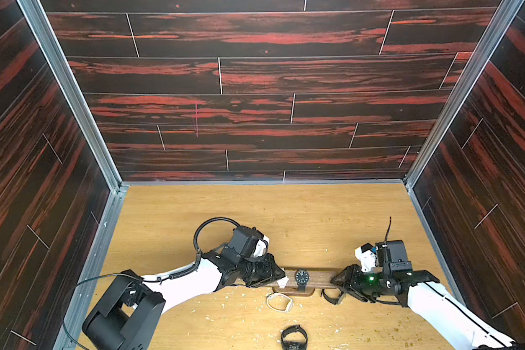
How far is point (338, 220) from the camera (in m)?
1.111
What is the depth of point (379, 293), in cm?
74.0
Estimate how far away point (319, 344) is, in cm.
84.2
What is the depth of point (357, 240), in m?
1.062
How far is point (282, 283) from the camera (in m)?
0.856
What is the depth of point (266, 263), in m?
0.784
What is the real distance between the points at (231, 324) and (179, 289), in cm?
39.7
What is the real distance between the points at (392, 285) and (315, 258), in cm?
39.6
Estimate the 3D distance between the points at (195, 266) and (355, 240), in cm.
66.4
